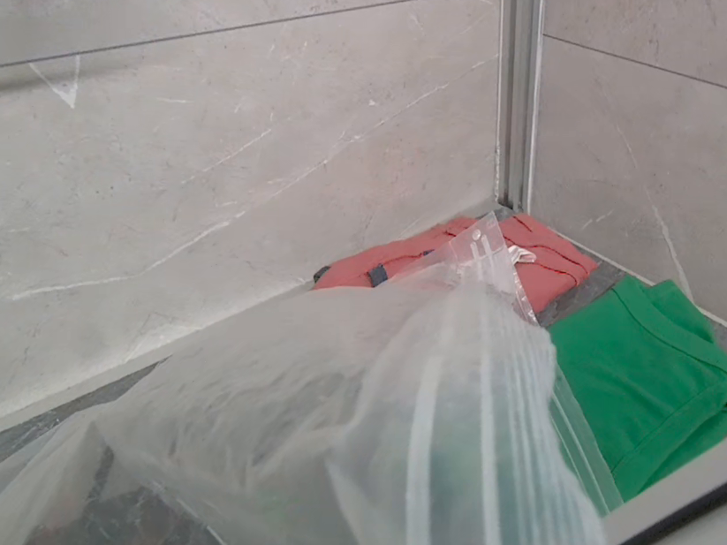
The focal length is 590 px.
<question>What's the straight distance from the spot at pixel (654, 412) over to the spot at pixel (139, 213) (centimetres)?</question>
<answer>45.9cm</answer>
<question>Tell me how far into the scene the spot at pixel (312, 41) sits, measured from the camera. Measure in centimetres.</question>
<answer>59.5cm</answer>
<question>Along the viewing direction, how far away is the spot at pixel (304, 147) (centimetres)?</question>
<answer>62.9cm</answer>
<question>In terms of distance from the camera, does the spot at pixel (261, 23) exceed the spot at pixel (654, 412)?</question>
<answer>yes</answer>
<question>how far away is the spot at pixel (139, 213) from the camera in this shot
Measure in centimetres.</question>
<answer>56.5cm</answer>
<question>What depth does the camera see the spot at pixel (109, 289) at (centimetres)?</question>
<answer>57.2cm</answer>
<question>Where along the depth axis is the spot at pixel (202, 286), counting from the camera (centimetres)?</question>
<answer>61.9cm</answer>
